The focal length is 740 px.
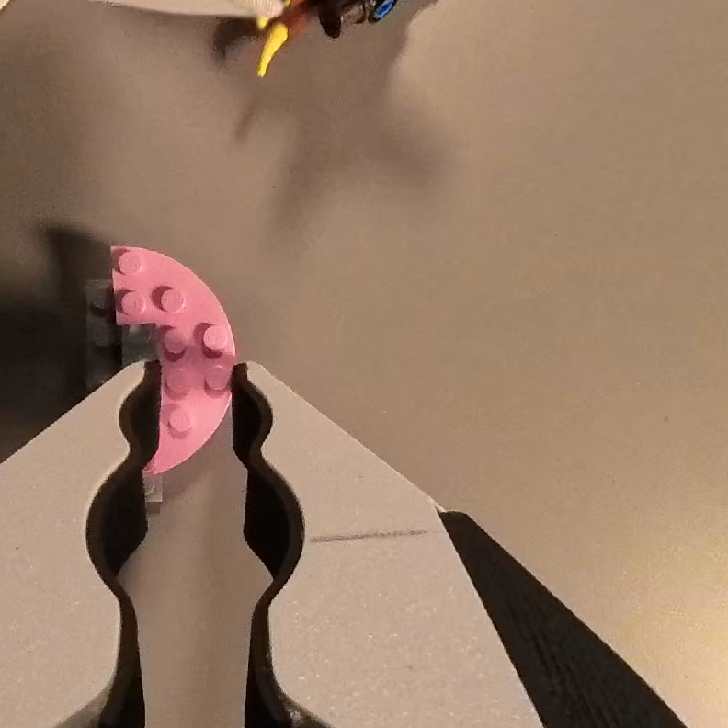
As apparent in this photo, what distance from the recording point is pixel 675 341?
185 millimetres

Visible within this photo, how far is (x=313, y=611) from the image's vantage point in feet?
0.26

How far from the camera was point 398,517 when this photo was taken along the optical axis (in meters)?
0.10

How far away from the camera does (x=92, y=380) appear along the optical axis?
0.15 m

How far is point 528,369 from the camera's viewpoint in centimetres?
17.7

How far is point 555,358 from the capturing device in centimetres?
17.9
